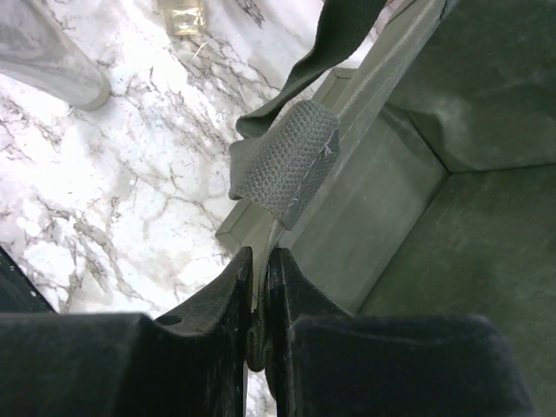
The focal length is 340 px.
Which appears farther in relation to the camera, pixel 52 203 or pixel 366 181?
pixel 52 203

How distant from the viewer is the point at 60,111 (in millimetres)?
369

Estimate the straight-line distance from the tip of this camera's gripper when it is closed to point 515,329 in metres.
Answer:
0.192

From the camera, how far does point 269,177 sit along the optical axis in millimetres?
112

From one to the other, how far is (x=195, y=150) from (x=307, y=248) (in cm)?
18.2

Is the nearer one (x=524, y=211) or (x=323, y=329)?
(x=323, y=329)

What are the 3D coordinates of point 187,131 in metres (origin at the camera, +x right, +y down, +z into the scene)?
(-0.106, -0.090, 0.391)

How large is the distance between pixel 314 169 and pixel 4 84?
0.408 metres

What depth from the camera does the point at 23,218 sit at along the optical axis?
368 millimetres

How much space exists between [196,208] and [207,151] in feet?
0.221

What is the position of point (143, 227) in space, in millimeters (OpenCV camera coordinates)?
(-155, 19, 388)

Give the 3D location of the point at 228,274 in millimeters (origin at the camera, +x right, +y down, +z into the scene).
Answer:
(-16, 20, 107)

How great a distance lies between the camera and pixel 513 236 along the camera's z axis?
26.0 centimetres

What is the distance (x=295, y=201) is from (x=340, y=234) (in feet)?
0.694

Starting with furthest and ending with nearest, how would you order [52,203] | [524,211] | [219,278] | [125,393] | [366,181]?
[52,203]
[366,181]
[524,211]
[219,278]
[125,393]

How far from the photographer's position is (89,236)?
0.379 metres

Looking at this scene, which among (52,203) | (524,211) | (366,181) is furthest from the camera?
(52,203)

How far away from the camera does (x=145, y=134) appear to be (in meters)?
0.384

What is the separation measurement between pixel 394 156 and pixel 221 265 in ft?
0.744

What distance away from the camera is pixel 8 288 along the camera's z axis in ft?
1.209

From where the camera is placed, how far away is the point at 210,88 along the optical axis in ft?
1.288

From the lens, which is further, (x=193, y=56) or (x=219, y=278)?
(x=193, y=56)

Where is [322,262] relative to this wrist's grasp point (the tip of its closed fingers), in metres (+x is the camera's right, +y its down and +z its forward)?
(0.047, 0.031, 0.168)

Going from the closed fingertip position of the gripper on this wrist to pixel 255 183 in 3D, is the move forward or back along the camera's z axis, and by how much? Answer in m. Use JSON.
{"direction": "back", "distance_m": 0.037}

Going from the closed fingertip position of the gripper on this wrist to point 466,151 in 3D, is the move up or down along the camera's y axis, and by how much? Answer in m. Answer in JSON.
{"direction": "up", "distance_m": 0.071}

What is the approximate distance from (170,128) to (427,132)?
0.272 m

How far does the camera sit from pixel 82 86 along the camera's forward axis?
31.9cm
